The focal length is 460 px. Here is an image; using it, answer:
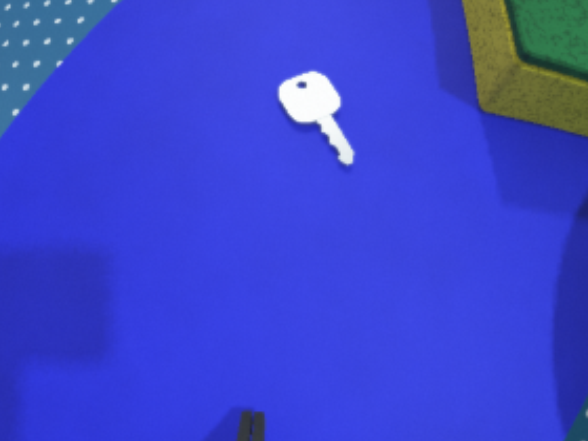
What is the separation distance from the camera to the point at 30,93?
163 mm

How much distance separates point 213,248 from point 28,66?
12.0 cm

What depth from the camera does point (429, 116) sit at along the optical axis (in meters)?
0.160

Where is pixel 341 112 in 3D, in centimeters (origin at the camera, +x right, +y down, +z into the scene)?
(1.7, -3.8, 15.9)

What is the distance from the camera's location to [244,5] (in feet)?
0.567

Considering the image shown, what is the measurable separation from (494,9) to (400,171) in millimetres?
72

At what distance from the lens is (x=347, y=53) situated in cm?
16.7

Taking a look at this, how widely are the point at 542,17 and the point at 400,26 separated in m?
0.059

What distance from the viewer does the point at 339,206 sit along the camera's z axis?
0.148 m

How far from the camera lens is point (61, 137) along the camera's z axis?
0.506 feet

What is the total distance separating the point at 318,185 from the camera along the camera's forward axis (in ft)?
0.492

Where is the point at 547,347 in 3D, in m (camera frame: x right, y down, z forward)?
(0.088, 0.040, 0.137)

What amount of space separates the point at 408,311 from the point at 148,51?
0.135 meters

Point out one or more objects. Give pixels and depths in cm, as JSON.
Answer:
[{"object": "sponge", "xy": [553, 19], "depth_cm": 12.9}, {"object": "key", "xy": [316, 110], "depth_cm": 15.5}]

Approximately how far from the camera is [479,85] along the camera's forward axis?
0.160m
